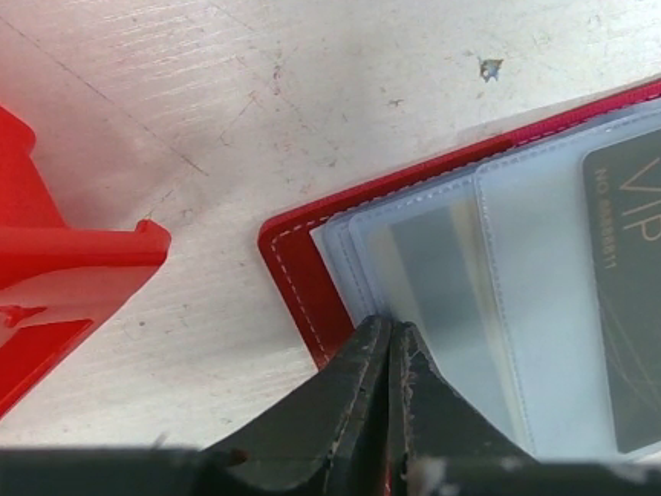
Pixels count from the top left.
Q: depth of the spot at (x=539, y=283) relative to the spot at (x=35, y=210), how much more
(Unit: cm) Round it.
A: 4
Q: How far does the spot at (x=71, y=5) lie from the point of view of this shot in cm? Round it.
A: 12
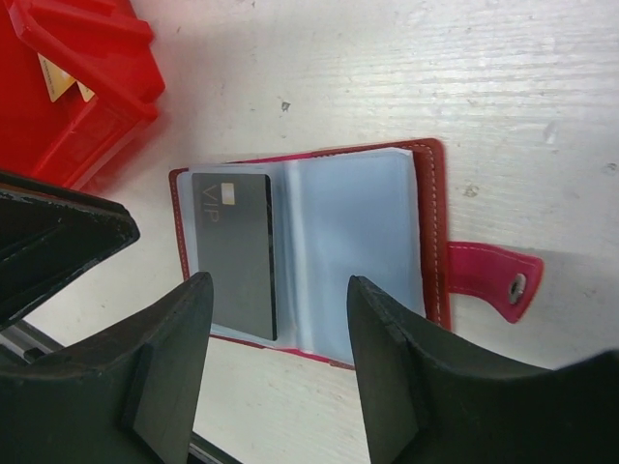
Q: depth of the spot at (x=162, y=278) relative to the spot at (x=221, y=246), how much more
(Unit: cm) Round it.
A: 6
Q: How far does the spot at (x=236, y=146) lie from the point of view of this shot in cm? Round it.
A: 22
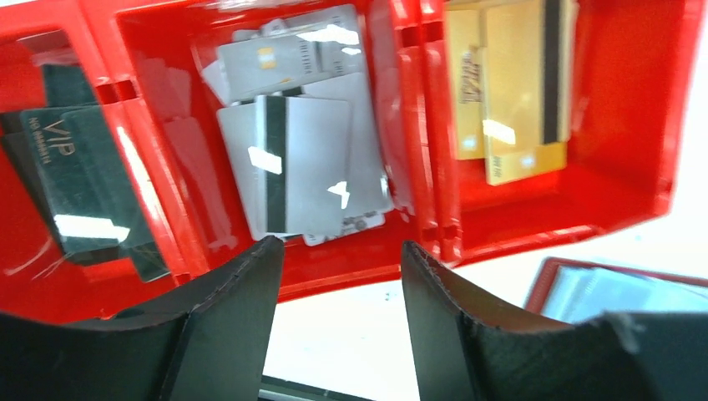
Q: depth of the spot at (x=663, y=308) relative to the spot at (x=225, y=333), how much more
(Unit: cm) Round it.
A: 21
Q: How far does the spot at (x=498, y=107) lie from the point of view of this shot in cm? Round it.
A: 22
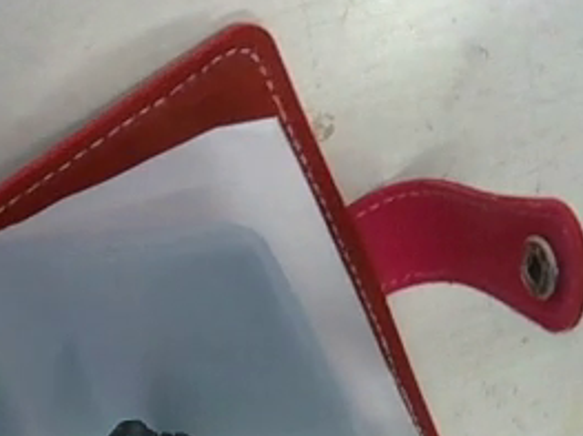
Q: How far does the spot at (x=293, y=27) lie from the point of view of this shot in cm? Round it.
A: 16
